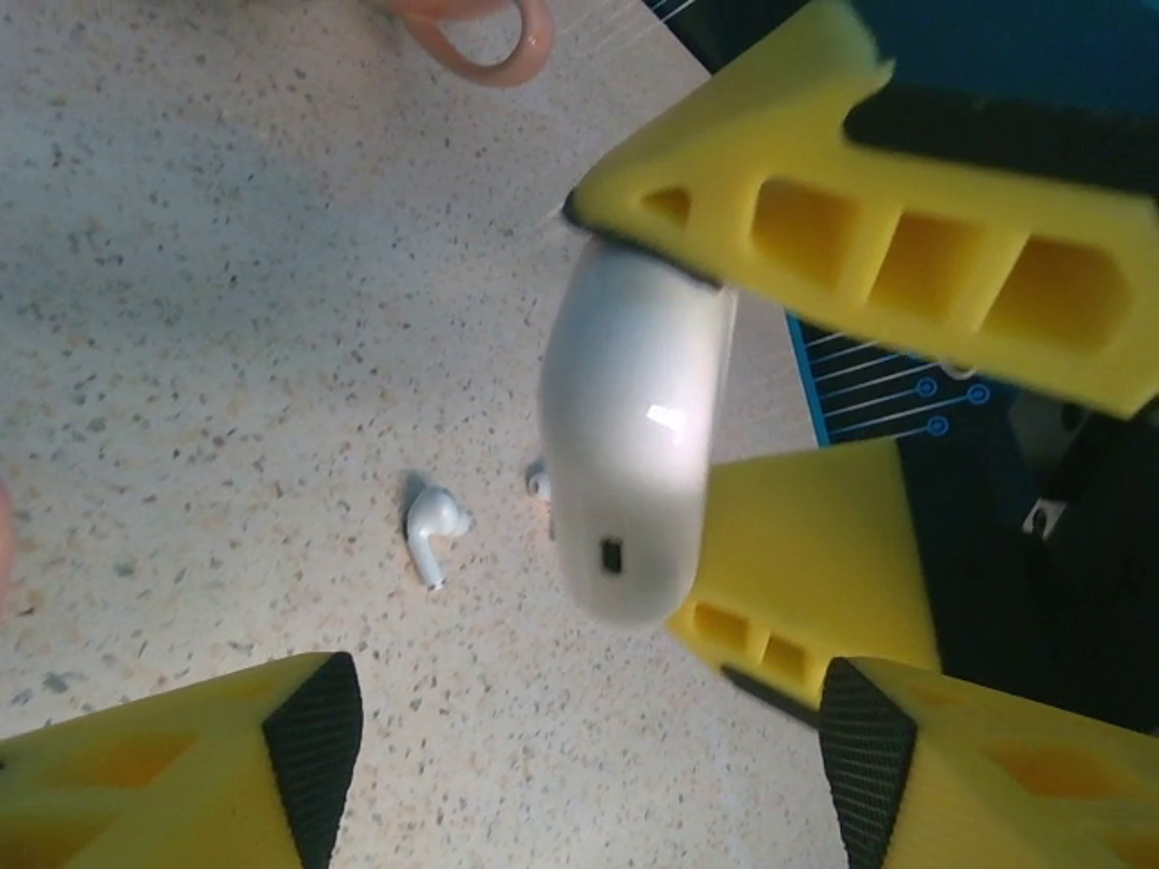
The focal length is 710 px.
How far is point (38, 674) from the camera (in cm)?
14.5
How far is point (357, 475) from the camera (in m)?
0.22
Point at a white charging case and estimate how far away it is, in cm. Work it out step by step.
Position in the image: (641, 335)
Edge pixels: (539, 422), (710, 448)
Apparent size = sqrt((710 - 539)**2 + (448 - 422)**2) = 173 px
Real size ~ 2.1 cm
Depth = focal length * real size / apparent size = 710 * 2.1 / 173 = 8.6 cm
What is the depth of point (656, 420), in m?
0.08
